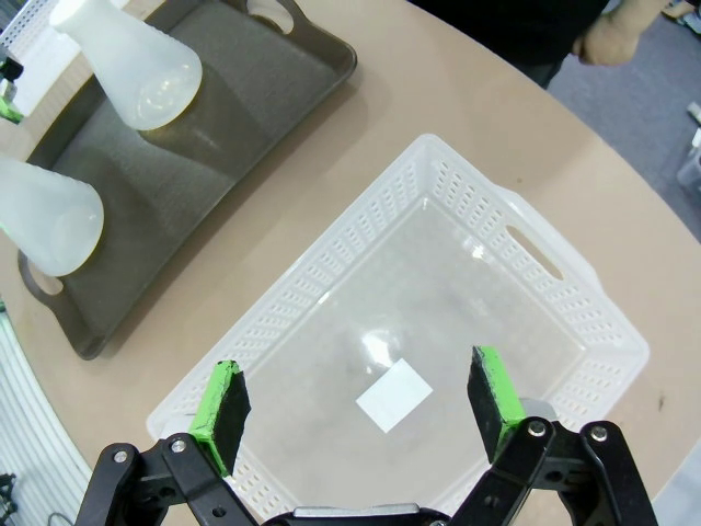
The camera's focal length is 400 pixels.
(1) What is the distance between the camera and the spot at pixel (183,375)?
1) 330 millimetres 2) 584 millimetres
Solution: 1)
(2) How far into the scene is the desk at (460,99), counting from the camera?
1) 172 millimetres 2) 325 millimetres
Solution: 2)
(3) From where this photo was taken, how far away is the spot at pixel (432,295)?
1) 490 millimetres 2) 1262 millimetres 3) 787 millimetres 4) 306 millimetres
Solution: 4)
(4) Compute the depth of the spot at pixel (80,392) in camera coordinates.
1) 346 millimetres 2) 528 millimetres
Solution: 1)
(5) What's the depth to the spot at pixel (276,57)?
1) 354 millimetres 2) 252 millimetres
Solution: 1)
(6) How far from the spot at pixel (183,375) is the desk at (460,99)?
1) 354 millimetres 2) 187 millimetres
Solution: 1)
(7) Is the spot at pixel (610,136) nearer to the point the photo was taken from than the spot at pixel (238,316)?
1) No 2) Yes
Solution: 1)
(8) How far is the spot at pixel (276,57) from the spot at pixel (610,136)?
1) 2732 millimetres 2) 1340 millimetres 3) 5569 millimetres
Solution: 2)
